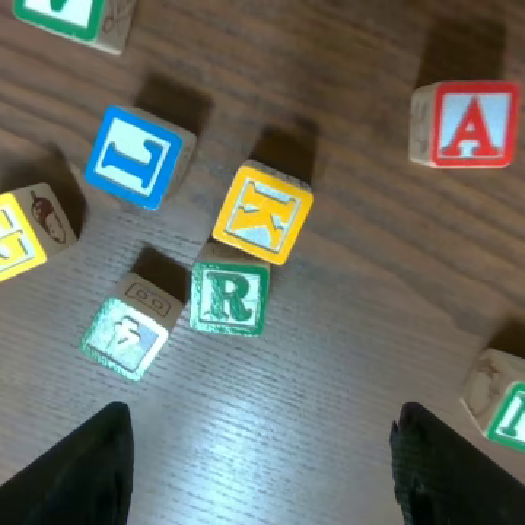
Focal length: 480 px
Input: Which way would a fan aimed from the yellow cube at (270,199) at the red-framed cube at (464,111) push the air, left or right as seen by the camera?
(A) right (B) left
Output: (A) right
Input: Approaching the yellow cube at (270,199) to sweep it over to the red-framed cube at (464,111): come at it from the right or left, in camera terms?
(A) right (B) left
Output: (B) left
